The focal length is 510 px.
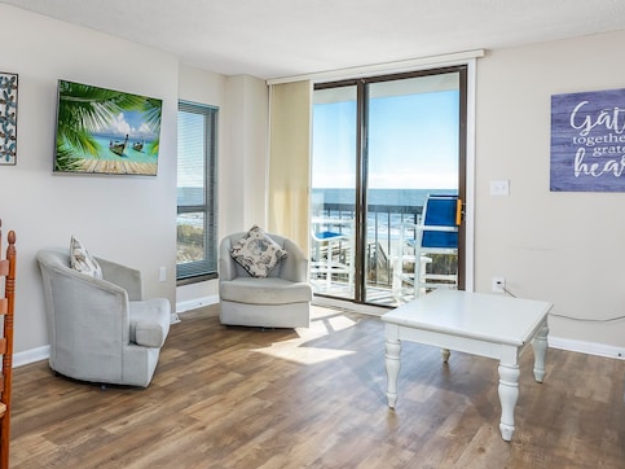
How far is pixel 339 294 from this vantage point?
5.37 meters

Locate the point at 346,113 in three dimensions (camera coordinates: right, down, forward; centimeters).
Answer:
(34, -123, 519)

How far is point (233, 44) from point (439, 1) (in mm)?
1745

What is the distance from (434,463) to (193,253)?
11.4ft

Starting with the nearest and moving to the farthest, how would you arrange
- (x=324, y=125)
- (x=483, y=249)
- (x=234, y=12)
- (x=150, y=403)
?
(x=150, y=403) < (x=234, y=12) < (x=483, y=249) < (x=324, y=125)

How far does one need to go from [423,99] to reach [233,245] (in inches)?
86.8

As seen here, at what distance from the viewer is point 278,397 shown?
9.86 feet

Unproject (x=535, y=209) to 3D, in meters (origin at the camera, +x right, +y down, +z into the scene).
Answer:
(1.79, -0.20, 4.18)

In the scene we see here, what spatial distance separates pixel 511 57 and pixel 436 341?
2658mm

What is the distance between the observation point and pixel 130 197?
4.19 m

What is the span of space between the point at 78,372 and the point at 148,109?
2.09m

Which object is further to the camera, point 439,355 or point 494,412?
point 439,355

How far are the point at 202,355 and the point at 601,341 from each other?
299 cm

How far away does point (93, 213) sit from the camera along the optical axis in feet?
12.8

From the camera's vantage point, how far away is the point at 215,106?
5.28m

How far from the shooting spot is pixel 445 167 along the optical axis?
4636 mm

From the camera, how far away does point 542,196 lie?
163 inches

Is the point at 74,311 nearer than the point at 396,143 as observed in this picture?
Yes

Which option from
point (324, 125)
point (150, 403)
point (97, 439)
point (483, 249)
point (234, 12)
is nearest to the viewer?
point (97, 439)

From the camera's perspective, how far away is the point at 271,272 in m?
4.72

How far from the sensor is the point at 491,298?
344cm

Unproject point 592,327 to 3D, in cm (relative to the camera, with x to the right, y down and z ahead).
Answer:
(213, 71, 399)

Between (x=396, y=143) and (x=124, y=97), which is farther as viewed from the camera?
(x=396, y=143)
